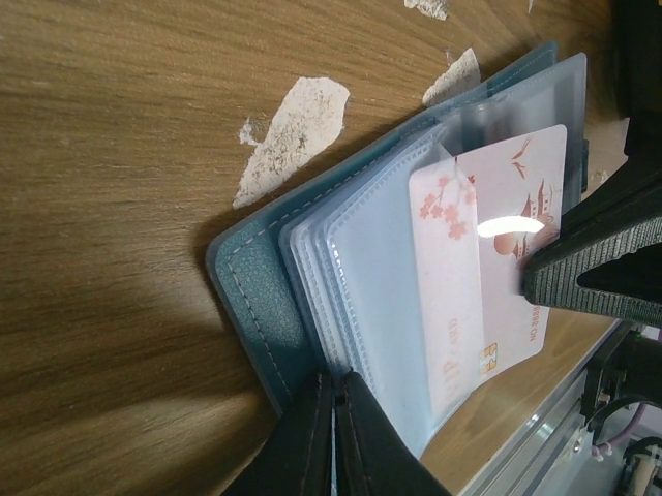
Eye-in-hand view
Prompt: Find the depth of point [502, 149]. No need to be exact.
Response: Around 11 centimeters

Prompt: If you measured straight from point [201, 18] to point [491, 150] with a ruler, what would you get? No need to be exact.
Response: Around 8 centimeters

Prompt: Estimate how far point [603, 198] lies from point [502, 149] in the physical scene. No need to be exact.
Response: Around 5 centimeters

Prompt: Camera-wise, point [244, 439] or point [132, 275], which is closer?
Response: Point [132, 275]

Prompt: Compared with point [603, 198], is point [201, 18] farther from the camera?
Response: No

